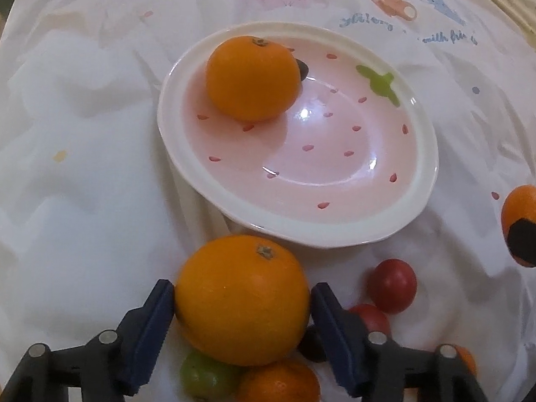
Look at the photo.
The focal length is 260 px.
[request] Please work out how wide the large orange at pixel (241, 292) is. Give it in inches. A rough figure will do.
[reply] 2
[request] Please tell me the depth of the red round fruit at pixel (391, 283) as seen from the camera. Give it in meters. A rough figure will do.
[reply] 0.13
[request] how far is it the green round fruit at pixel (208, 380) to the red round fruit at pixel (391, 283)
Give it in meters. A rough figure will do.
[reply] 0.11
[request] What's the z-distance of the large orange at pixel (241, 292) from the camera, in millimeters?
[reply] 96
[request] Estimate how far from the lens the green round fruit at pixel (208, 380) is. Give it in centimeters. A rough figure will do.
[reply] 10
